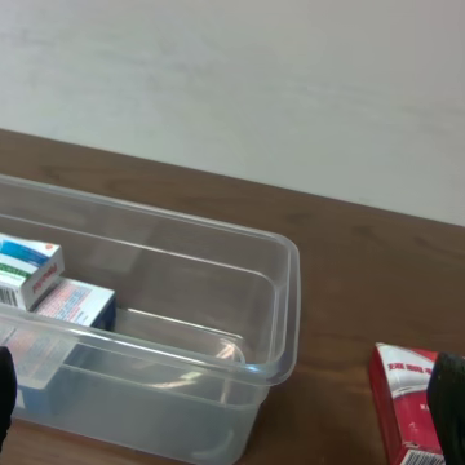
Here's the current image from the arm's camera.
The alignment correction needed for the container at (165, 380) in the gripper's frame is 1.1 inches to the left and 3.5 inches down.
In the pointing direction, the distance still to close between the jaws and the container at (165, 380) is 3.6 inches.
